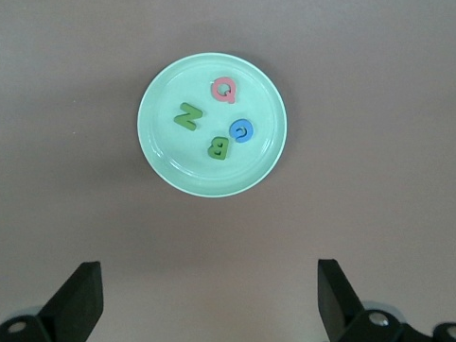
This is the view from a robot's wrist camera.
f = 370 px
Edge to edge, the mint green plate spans 19.7 cm.
